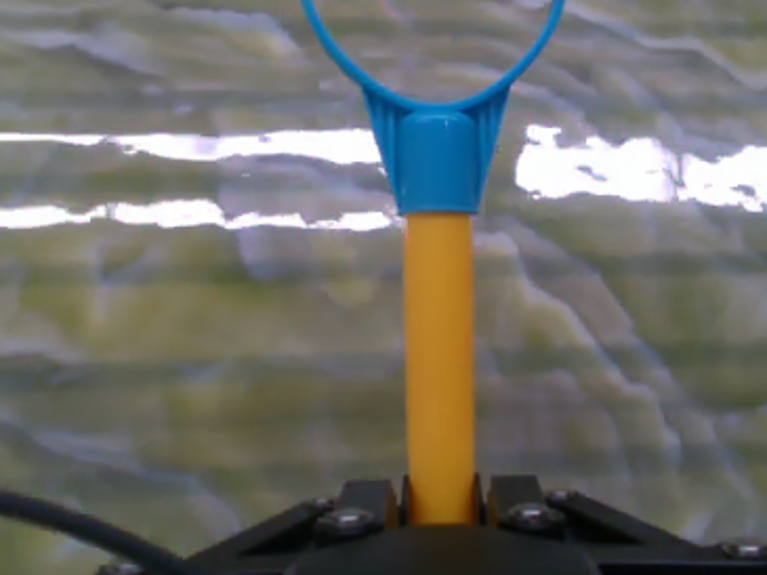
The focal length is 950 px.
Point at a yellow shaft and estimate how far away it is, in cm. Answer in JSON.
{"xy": [440, 275], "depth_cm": 15.8}
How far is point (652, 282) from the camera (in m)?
0.389
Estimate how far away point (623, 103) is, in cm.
42.6
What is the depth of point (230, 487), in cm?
33.5
